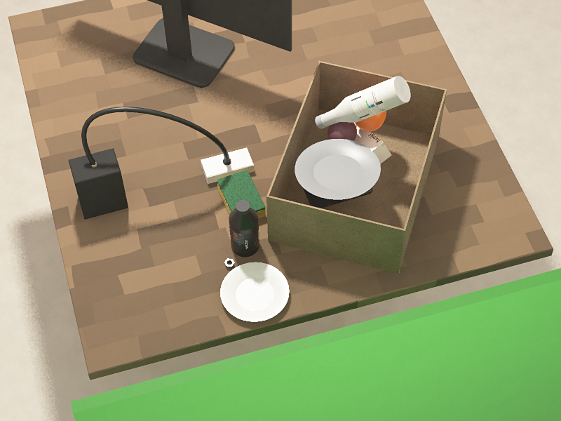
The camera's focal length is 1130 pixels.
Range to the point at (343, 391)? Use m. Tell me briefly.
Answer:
Its depth is about 1.93 meters.
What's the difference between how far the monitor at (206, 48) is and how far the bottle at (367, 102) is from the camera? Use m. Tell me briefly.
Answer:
I'd say 0.40 meters.
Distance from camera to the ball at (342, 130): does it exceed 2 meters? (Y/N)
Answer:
Y
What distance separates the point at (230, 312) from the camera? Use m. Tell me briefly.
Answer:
The point at (230, 312) sits about 2.39 meters away.
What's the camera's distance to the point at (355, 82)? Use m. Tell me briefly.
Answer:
Looks like 2.60 meters.
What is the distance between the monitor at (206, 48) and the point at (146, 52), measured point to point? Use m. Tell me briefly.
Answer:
Roughly 0.15 meters in a straight line.
